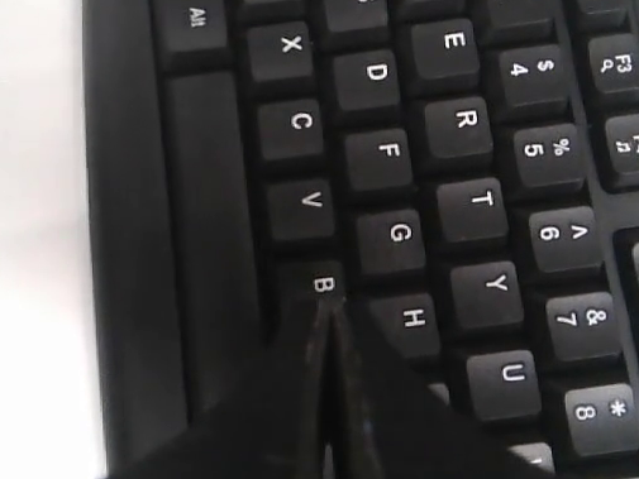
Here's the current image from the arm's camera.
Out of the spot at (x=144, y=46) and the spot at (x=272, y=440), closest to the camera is the spot at (x=272, y=440).
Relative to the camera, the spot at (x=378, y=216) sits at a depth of 13.7 centimeters.
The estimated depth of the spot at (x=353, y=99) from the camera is 14.0 centimeters.
